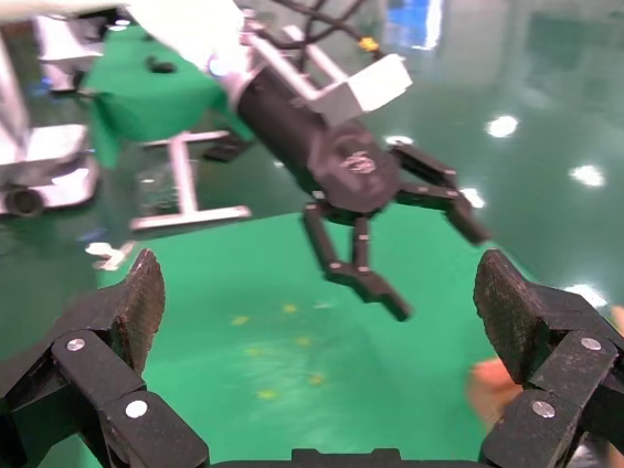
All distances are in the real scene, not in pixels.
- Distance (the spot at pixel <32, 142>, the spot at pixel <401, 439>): 239.5 cm
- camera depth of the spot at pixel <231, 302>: 64.3 cm
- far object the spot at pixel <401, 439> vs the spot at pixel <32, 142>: the spot at pixel <32, 142>
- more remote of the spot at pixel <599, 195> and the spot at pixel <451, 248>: the spot at pixel <599, 195>
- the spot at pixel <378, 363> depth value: 56.0 cm
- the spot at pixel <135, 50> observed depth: 207.1 cm
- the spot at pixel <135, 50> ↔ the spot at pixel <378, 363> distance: 198.2 cm
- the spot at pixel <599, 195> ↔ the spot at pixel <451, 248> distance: 160.8 cm
